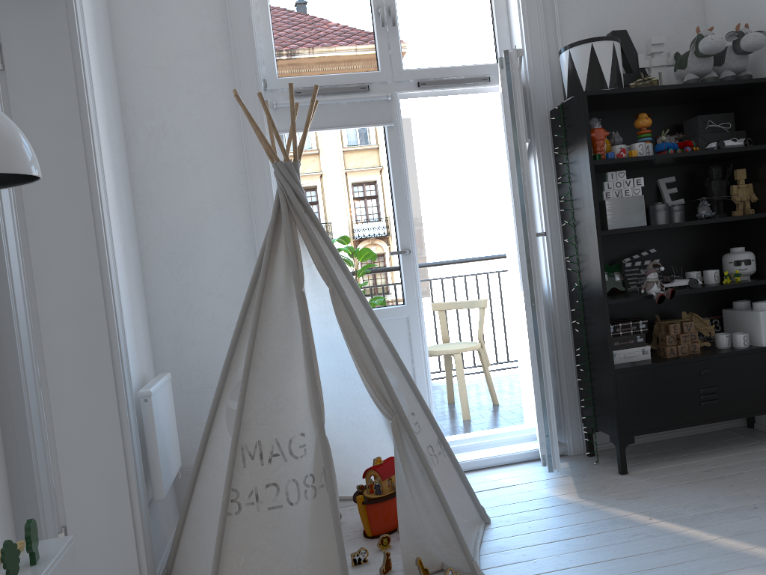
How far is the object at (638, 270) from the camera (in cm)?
319.4
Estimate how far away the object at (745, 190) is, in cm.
313.4
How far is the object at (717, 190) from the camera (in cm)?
318.3
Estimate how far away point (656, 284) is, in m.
2.864
